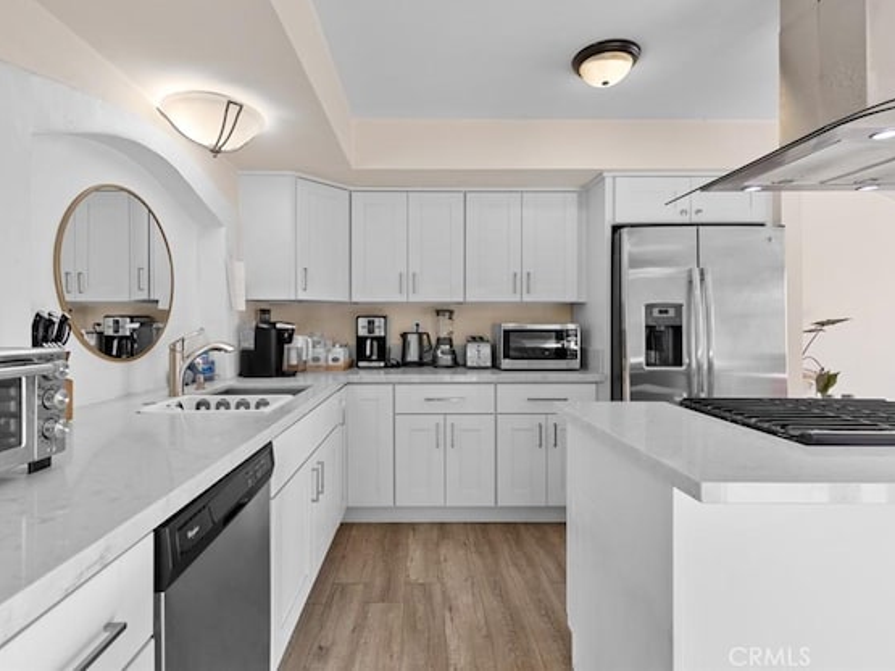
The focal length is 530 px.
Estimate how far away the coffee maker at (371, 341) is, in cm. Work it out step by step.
Edges: (371, 314), (371, 367)
Physical size ≈ 37.5 cm
Size in the image = 367 - 314 = 53 px
Depth = focal length × physical size / size in the image = 530 × 37.5 / 53 = 375.0 cm
